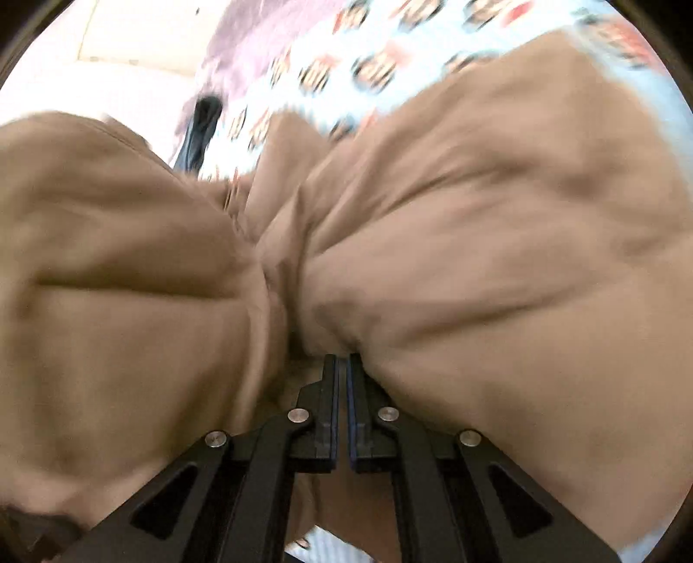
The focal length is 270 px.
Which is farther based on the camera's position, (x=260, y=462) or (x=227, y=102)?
(x=227, y=102)

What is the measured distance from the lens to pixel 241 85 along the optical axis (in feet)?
1.25

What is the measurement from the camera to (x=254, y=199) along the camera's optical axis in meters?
0.18

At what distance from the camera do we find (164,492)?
4.1cm

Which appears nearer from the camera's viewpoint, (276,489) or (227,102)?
(276,489)

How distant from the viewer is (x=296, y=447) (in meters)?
0.07

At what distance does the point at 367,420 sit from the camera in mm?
76

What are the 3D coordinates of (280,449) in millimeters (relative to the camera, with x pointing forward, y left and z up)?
(61, 16, -41)

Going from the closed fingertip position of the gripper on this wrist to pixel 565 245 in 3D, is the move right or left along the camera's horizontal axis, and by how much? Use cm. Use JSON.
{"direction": "right", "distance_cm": 7.0}

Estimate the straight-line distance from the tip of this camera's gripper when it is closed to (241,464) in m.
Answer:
0.08

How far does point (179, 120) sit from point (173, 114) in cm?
5.1

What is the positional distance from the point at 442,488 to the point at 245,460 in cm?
5.1

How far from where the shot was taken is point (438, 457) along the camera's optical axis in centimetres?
6.0

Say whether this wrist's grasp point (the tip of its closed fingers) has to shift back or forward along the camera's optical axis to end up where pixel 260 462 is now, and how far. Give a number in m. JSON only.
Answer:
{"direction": "back", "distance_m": 0.074}

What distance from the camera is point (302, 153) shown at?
0.570 ft

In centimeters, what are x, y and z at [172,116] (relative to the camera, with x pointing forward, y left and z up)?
(66.7, 61.1, 65.9)

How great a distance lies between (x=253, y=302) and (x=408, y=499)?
0.11 metres

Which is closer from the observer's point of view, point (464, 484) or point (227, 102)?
point (464, 484)

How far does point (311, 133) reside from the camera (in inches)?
7.18

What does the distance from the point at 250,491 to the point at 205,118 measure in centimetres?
71.4

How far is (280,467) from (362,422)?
0.03 metres

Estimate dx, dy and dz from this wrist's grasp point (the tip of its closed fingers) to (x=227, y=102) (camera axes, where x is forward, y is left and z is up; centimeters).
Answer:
(30.0, 24.4, 45.6)

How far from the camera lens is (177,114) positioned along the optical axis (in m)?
0.66

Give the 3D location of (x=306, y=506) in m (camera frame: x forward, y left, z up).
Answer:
(0.102, 0.016, -0.105)

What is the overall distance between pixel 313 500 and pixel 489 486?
0.305ft
